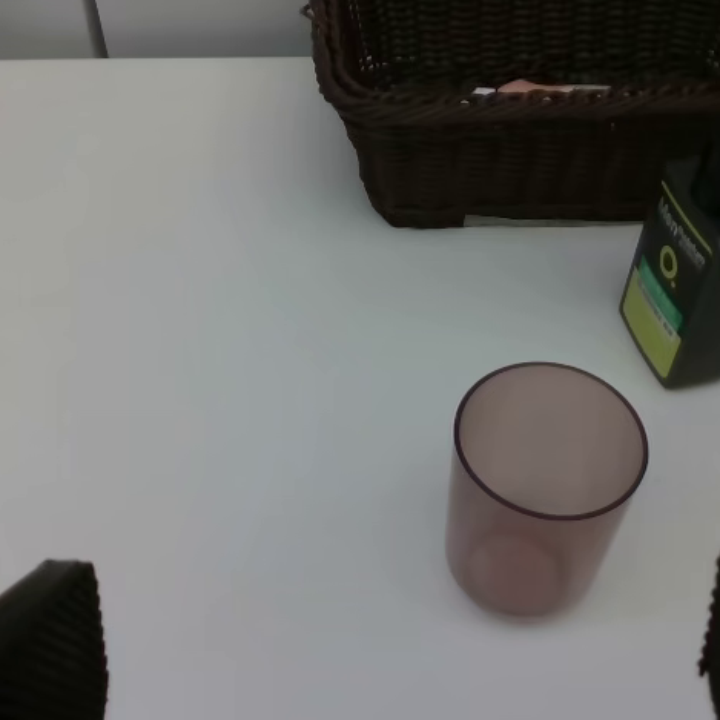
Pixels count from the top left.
<question>If you stuck a marker halfway between the bottle @ (714, 244) and the cup, which side of the marker would the cup be on, left or right?</question>
<answer>left</answer>
<question>Swiping on a touchscreen showing this image from the cup straight over to the bottle @ (714, 244), would the swipe go left or right?</question>
<answer>right</answer>
<question>If the photo were flipped upside down, which of the cup or the bottle @ (714, 244) would end up nearer the bottom edge?</question>
<answer>the bottle</answer>
